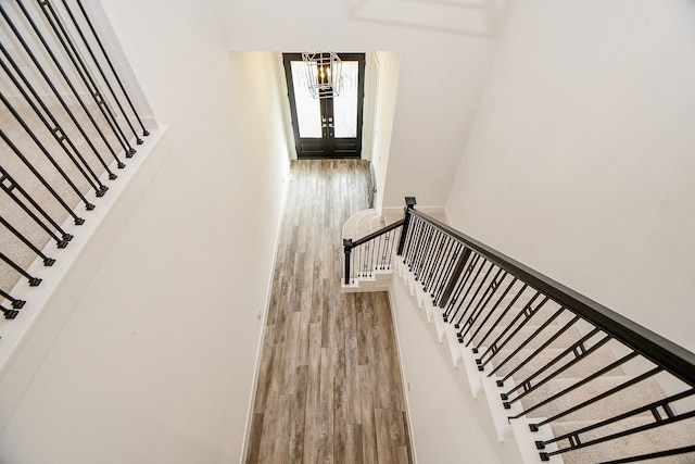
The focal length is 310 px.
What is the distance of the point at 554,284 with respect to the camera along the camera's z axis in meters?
1.10

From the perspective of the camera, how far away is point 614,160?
6.93 ft

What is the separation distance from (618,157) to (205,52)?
321 cm

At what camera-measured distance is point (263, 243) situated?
4391 millimetres

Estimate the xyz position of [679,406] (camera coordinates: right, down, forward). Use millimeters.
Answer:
(1957, 1031, 1810)

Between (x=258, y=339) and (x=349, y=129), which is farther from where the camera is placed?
(x=349, y=129)

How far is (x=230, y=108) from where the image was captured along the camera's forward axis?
10.3 feet

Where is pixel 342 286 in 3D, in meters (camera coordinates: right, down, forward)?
(-0.07, 0.81, 4.57)

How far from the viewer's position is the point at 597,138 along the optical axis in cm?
225

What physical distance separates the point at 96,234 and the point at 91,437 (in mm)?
816

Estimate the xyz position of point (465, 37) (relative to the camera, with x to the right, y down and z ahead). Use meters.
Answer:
(1.23, -2.04, 3.21)

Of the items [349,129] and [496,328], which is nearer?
[496,328]

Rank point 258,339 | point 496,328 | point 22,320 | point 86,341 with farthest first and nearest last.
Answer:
point 258,339 > point 496,328 > point 86,341 > point 22,320

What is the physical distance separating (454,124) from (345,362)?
336 centimetres

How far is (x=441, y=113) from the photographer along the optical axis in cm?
384

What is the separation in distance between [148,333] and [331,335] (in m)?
2.81

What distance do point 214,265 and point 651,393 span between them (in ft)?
10.0

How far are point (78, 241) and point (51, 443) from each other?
70cm

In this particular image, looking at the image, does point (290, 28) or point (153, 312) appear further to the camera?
point (290, 28)

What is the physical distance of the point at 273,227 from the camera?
5.11 metres

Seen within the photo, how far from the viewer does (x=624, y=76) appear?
2049 millimetres

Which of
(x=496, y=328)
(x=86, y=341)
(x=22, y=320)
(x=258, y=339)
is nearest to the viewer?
(x=22, y=320)

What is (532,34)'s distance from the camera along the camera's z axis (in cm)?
283
